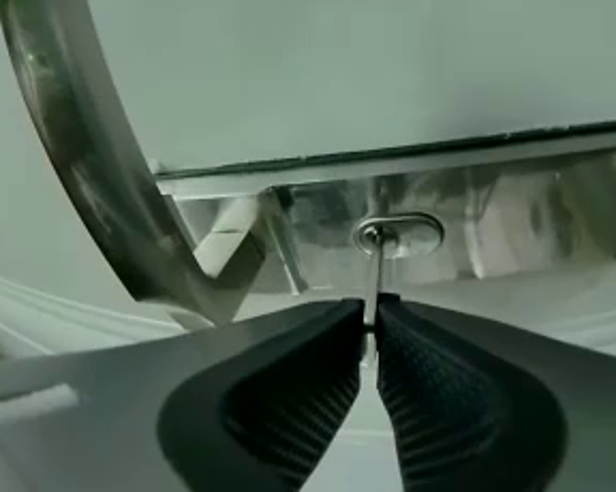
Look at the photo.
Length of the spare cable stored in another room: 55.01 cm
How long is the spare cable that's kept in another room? 55.01 cm
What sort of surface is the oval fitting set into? It is set into a shiny, reflective metal strip.
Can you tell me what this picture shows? A gripper with two black, ridged fingers holds a thin metal key at an oval fitting on a shiny metal strip below a pale panel.
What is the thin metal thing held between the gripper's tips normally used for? Opening or closing a lock
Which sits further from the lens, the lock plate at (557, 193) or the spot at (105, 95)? The lock plate at (557, 193)
